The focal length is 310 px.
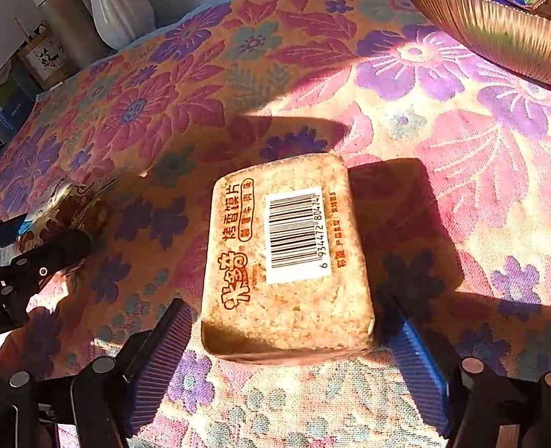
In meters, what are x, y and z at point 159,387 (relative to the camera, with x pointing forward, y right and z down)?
(0.081, -0.035, 0.049)

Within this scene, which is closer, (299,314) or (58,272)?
(299,314)

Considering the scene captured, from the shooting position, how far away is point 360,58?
21.3cm

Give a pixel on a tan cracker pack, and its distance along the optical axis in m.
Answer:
[289, 258], 0.103 m

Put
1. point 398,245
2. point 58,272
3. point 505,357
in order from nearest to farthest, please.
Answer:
point 505,357 → point 398,245 → point 58,272

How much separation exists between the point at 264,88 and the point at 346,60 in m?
0.068

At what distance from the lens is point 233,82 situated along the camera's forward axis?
0.238 meters

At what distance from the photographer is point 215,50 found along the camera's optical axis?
0.935ft

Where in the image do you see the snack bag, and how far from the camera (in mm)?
[65, 205], 169 mm

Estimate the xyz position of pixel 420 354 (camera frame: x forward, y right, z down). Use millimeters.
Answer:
(75, 40, 36)

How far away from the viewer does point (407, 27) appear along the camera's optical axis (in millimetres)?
226

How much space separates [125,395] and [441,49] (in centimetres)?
28.2

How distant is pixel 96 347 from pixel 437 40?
329 millimetres

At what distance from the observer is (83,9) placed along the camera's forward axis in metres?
0.358

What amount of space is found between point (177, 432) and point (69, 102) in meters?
0.448

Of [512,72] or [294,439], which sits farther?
[512,72]

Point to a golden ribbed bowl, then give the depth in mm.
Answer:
[514, 33], 117 mm

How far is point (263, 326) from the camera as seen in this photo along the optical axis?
95 millimetres

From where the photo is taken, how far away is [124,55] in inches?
14.66

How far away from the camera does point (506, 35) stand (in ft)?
0.401
